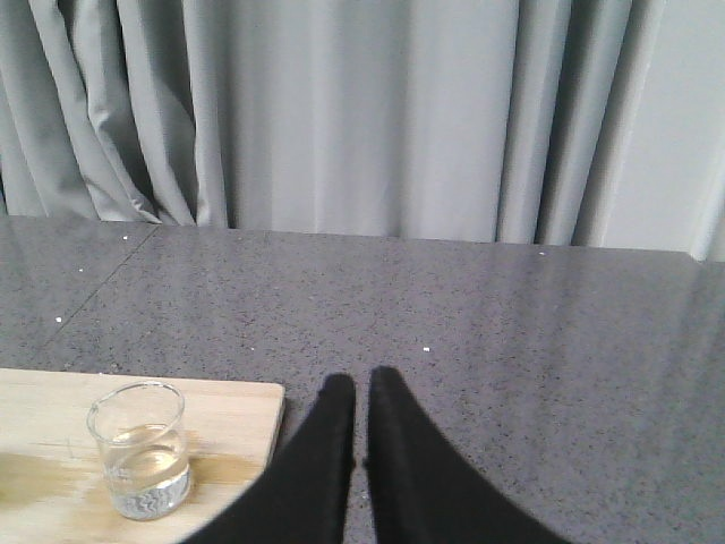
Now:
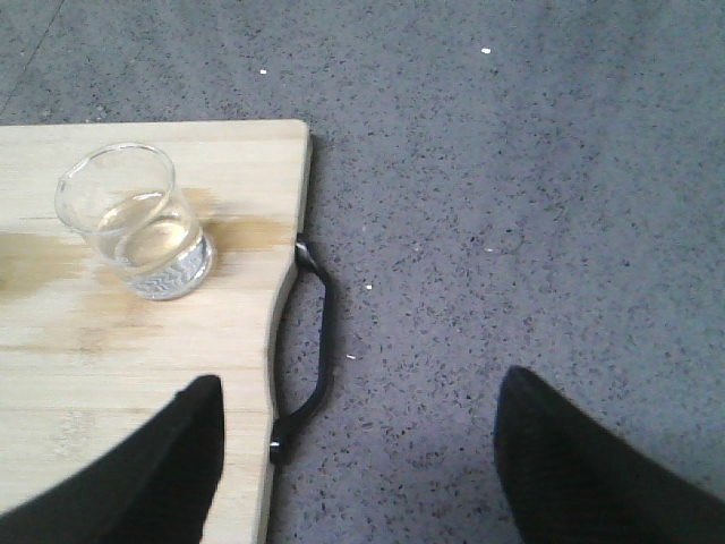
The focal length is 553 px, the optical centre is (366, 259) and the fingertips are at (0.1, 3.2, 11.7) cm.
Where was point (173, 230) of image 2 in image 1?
[163, 458]
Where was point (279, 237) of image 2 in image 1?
[248, 474]
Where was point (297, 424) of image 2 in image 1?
out of view
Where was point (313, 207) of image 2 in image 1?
[278, 455]
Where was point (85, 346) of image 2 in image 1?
out of view
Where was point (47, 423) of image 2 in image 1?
out of view
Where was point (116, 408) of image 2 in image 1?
out of view
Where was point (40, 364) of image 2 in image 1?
out of view
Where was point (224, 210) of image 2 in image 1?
[207, 449]
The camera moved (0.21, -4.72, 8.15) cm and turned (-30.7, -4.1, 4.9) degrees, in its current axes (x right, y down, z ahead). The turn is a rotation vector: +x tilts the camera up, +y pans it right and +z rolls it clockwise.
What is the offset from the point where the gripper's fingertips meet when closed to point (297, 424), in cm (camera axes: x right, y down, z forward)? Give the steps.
Same point in image 1: out of view, so can't triangulate
Depth ≈ 24.0 cm
Right of the camera = (x - centre x) × depth / focal length = (297 - 366) × 24.0 / 553 = -3.0 cm
Down from the camera = (y - centre y) × depth / focal length = (424 - 259) × 24.0 / 553 = 7.2 cm
Offset = (right, down, depth) - fingertips = (-3.0, 7.2, 24.0) - (0.1, 3.2, 11.7) = (-3.1, 4.0, 12.3) cm
Is that point where the fingertips would close? no
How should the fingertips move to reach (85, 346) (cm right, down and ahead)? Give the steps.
Same point in image 1: out of view, so can't triangulate
Depth ≈ 26.1 cm
Right of the camera ≈ -13.1 cm
Down from the camera ≈ 4.0 cm
Offset = (right, down, depth) - fingertips = (-13.1, 4.0, 26.1) - (0.1, 3.2, 11.7) = (-13.2, 0.8, 14.4) cm
Is that point where the fingertips would close? no
